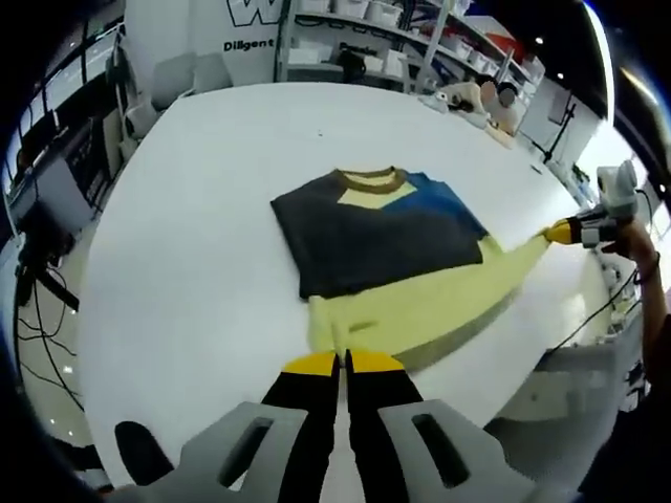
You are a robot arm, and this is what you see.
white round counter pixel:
[188, 283]
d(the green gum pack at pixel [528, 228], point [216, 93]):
Not found
